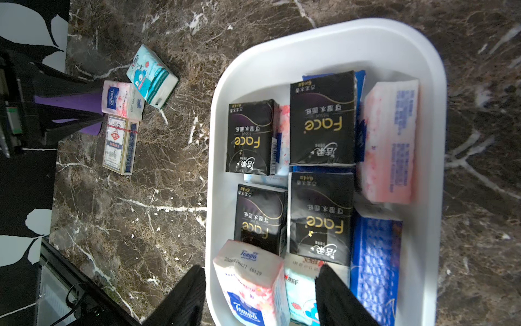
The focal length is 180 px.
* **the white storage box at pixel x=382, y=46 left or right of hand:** right
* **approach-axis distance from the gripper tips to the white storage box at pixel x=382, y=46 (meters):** 0.082
